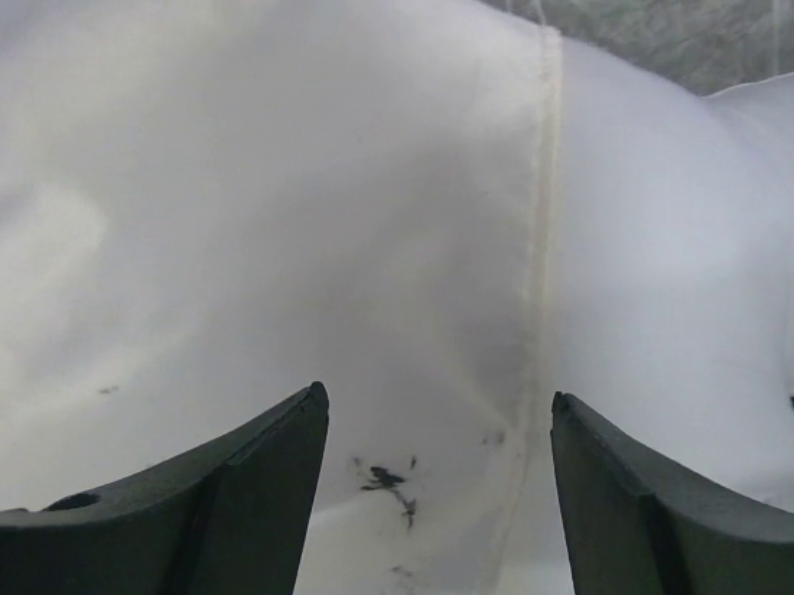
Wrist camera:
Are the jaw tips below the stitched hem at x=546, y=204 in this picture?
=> Yes.
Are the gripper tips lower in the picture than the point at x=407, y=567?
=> No.
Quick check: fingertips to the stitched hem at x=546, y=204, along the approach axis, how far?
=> Around 5.9 cm to go.
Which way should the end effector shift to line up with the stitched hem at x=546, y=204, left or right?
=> From what I can see, right.
